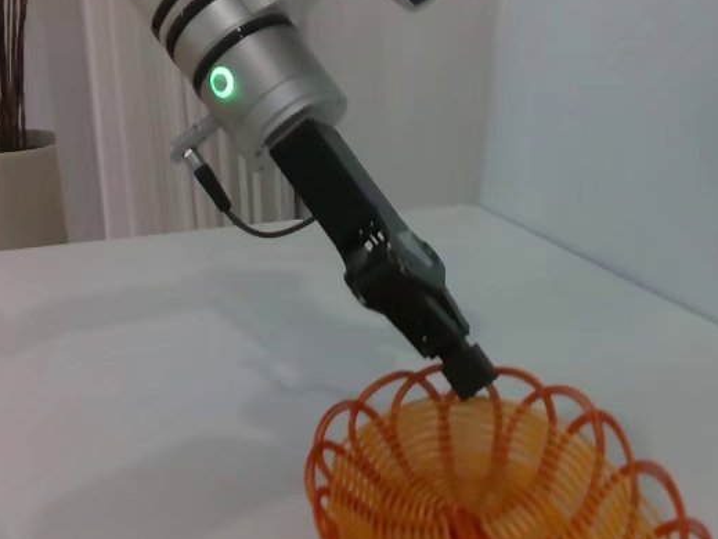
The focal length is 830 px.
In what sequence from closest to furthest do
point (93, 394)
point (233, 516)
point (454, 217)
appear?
point (233, 516)
point (93, 394)
point (454, 217)

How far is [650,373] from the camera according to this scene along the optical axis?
1.701 ft

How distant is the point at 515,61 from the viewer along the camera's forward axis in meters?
0.810

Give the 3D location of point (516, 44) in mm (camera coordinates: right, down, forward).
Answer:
(151, -216, 805)

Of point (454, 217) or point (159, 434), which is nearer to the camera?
point (159, 434)

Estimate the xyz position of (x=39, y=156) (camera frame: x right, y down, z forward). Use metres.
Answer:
(-0.723, -0.256, 1.932)

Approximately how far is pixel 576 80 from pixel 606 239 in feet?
0.462

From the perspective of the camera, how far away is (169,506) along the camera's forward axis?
1.291ft

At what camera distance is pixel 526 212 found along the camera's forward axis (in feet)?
2.684

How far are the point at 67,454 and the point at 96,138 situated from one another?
1.366m

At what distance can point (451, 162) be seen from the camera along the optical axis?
1228 millimetres

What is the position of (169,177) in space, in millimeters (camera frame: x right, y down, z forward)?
(-398, -194, 1777)

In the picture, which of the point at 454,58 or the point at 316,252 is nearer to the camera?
the point at 316,252

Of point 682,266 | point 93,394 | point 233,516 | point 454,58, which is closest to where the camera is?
point 233,516

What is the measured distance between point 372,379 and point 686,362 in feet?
0.665

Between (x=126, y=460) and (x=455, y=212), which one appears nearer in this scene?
(x=126, y=460)

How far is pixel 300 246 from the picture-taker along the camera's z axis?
73.8 centimetres

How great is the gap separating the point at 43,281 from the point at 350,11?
0.978 metres

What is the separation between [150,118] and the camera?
67.87 inches

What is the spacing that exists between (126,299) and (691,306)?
42.1 cm

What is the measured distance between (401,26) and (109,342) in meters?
0.899

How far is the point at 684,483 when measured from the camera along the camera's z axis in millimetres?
410

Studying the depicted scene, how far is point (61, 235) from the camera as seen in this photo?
203.0cm
